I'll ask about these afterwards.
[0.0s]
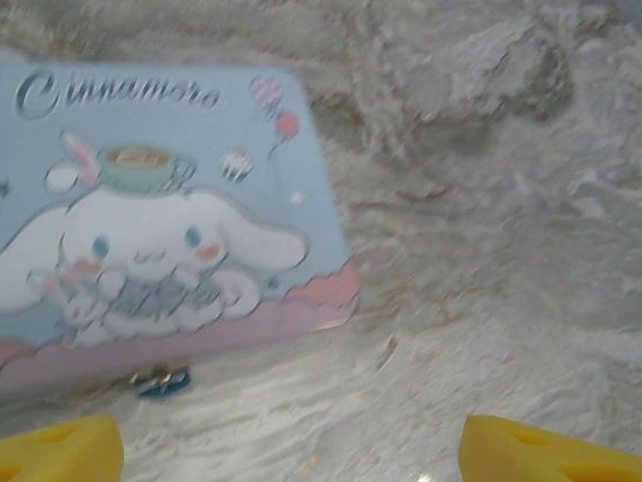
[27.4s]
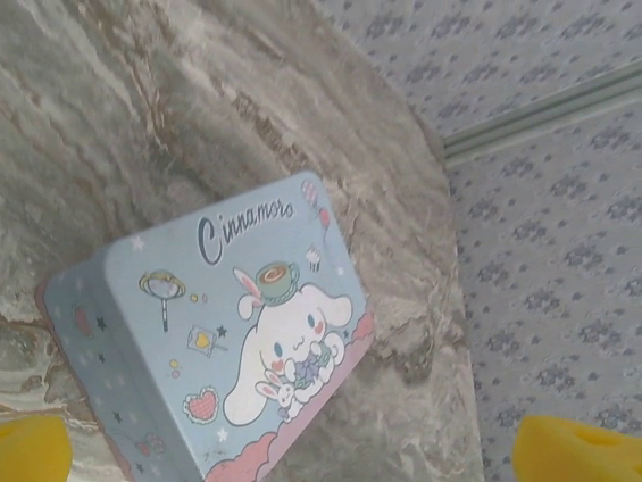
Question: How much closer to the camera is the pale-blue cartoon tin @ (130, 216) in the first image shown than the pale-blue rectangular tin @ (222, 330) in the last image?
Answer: 3.7 centimeters

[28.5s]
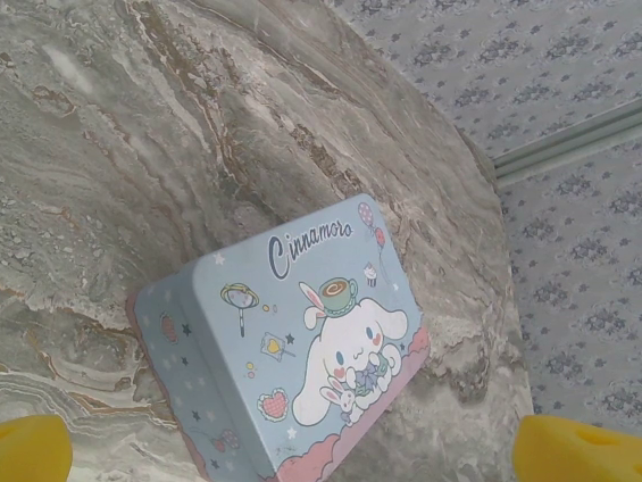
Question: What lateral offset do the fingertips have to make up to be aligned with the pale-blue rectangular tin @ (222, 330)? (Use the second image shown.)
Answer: 3.2 centimeters to the left

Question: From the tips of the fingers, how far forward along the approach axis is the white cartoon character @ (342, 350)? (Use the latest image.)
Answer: 14.6 centimeters

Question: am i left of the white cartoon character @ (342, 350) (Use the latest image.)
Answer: yes

